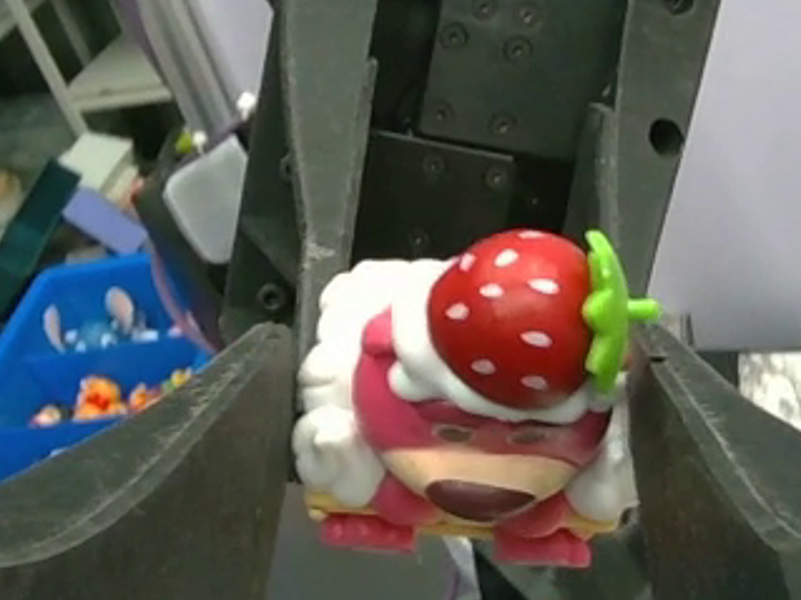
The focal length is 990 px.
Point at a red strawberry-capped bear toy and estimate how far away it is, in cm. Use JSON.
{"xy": [460, 377], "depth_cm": 12.7}
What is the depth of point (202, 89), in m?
0.68
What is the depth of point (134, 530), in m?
0.08
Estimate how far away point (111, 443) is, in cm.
9.9
